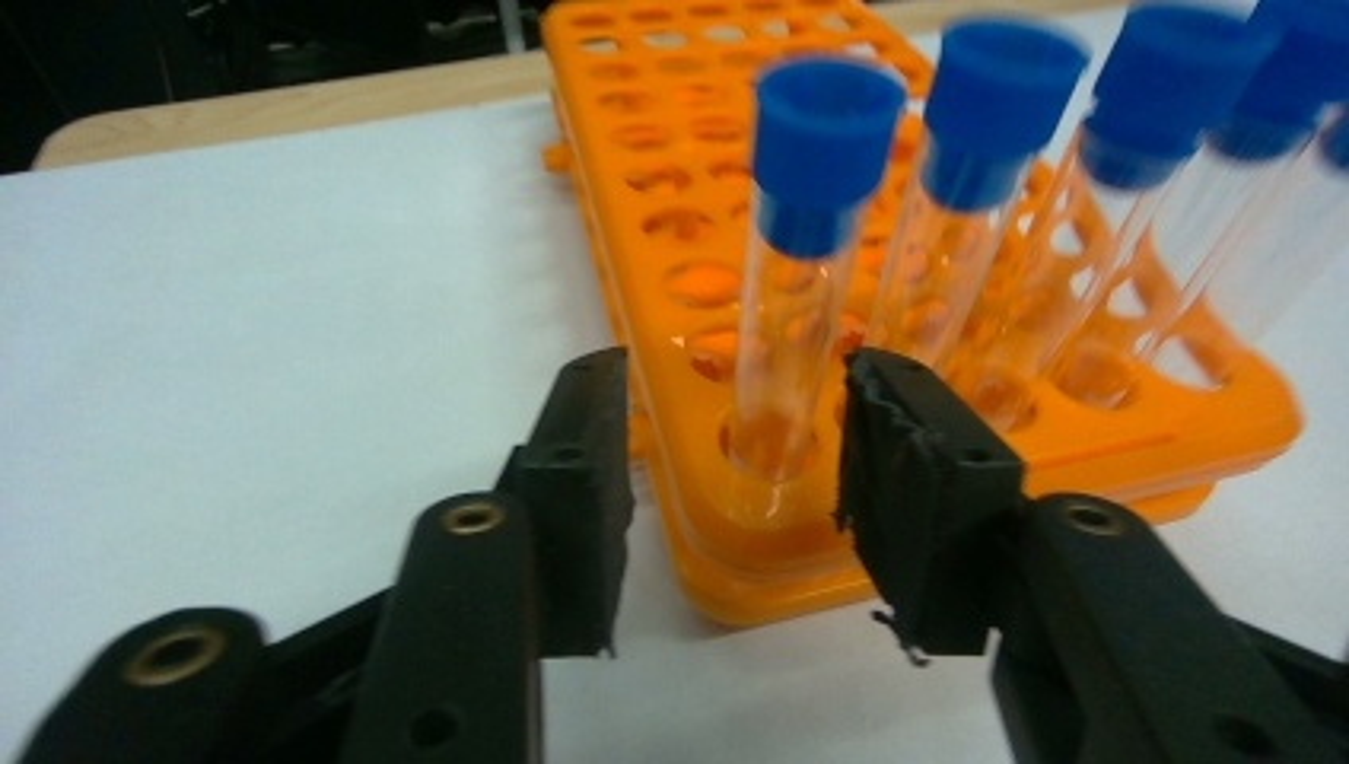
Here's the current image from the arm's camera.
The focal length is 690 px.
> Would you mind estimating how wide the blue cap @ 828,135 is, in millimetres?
14 millimetres.
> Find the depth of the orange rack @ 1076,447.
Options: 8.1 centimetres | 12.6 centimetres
12.6 centimetres
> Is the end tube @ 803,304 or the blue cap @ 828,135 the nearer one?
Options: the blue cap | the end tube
the blue cap
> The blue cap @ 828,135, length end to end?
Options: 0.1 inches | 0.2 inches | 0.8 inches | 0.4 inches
0.8 inches
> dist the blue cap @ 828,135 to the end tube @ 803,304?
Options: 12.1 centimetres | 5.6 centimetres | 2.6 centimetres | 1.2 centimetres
2.6 centimetres
